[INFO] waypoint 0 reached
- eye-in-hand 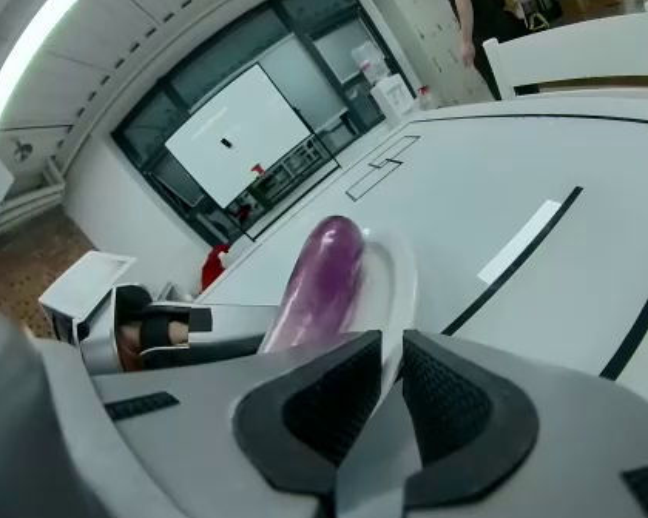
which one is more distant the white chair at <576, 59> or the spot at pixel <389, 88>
the spot at pixel <389, 88>
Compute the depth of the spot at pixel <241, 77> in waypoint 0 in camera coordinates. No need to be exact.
approx. 1.8m
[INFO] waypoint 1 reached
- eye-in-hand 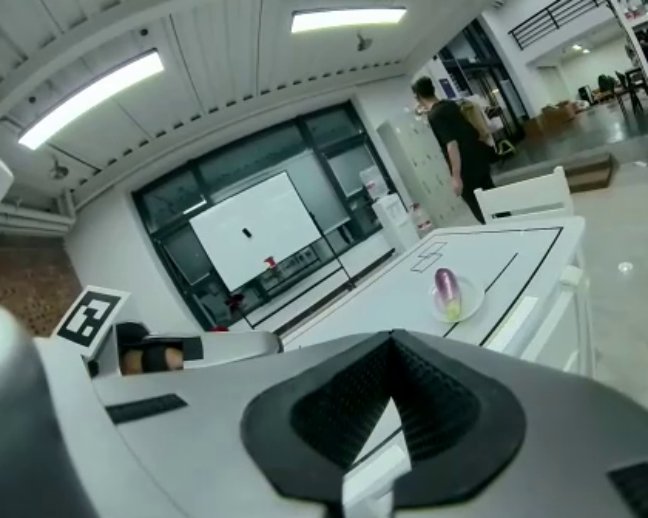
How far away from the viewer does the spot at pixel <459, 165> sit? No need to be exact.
approx. 1.4m
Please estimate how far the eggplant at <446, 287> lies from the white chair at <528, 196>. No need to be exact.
approx. 0.5m
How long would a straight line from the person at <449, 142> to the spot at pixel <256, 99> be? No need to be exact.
approx. 2.6m
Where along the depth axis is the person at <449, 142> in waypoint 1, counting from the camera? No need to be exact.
approx. 1.4m
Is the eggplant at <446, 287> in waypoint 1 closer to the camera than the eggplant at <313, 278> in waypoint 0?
no
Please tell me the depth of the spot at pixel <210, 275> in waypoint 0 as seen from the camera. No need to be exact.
approx. 2.4m
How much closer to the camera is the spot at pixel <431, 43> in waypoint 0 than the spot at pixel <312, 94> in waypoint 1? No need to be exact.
1.2m
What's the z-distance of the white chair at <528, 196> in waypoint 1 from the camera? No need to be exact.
approx. 0.6m
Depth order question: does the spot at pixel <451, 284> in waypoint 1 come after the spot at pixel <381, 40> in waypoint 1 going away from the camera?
no
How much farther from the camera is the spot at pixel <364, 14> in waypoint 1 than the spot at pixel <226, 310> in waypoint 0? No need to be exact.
1.2m
